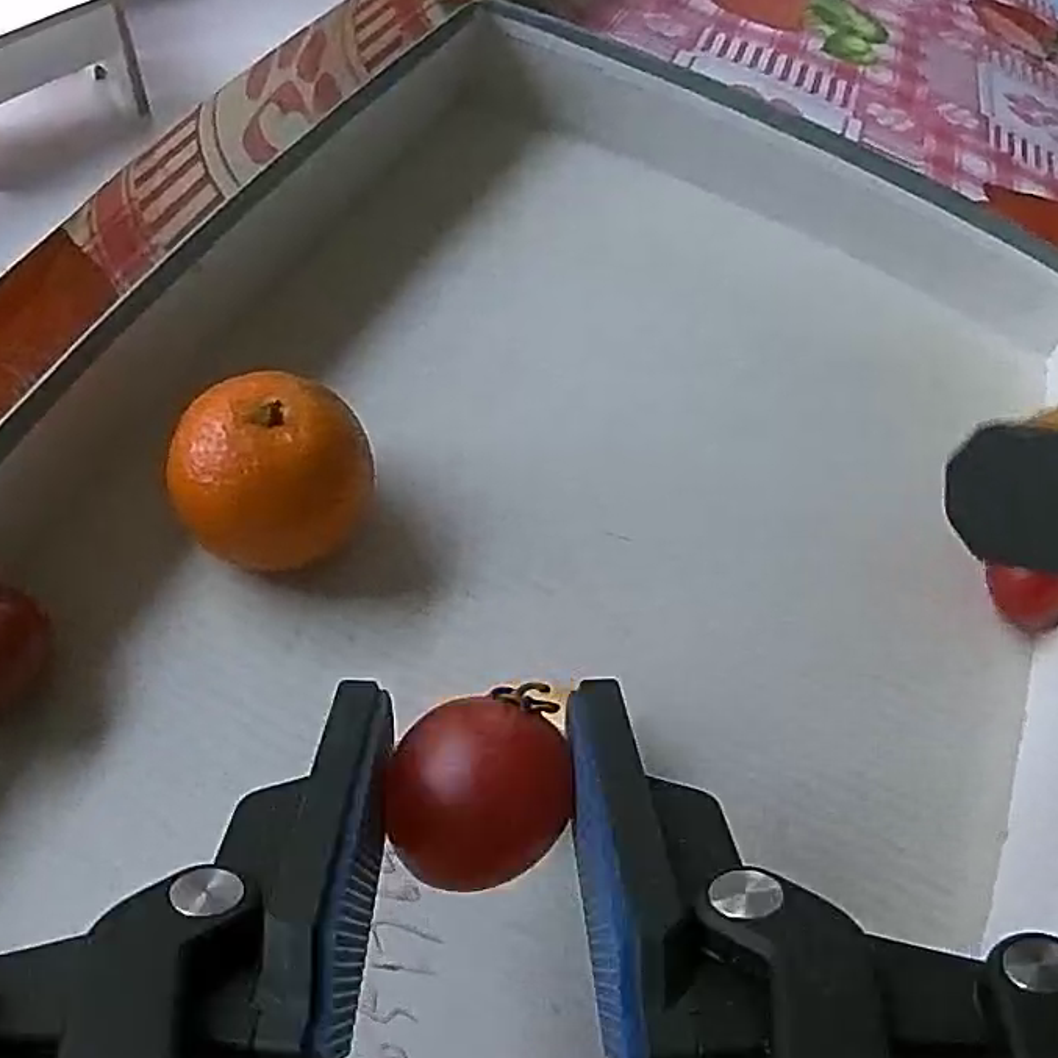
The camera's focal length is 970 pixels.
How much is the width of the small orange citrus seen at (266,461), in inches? That'd be about 1.5in.
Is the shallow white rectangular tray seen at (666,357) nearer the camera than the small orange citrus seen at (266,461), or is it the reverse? That's the small orange citrus.
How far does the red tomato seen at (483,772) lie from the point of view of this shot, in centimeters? Roughly 10.8cm from the viewpoint.
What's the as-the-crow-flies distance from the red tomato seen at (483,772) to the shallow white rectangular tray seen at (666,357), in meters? Looks like 0.150m.
